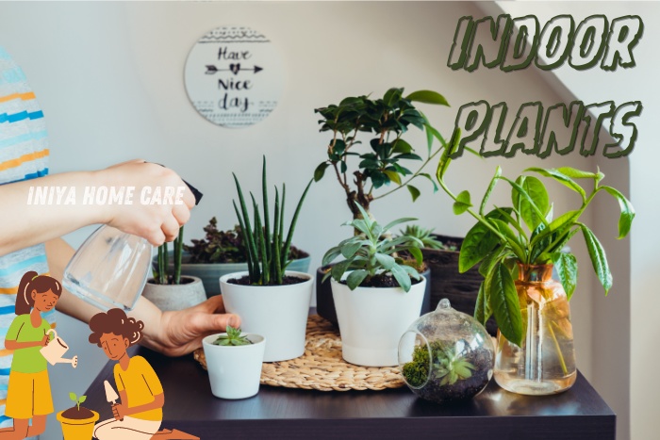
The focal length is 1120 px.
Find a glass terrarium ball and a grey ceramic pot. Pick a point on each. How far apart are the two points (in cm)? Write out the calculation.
Glass terrarium ball: pixel (446, 355), depth ≈ 145.5 cm
Grey ceramic pot: pixel (175, 294), depth ≈ 174.2 cm
Offset in the image plane ≈ 39.5 cm
Depth offset = 174.2 - 145.5 = 28.7 cm
Distance = √(offset in the image plane² + depth offset²) = √(39.5² + 28.7²) = 48.8 cm
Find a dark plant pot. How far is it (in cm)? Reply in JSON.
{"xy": [330, 301], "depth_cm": 176.5}
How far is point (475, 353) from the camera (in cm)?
146.1
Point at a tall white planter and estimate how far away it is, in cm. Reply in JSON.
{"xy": [374, 320], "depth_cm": 157.8}
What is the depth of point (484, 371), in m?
1.465
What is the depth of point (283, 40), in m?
2.365
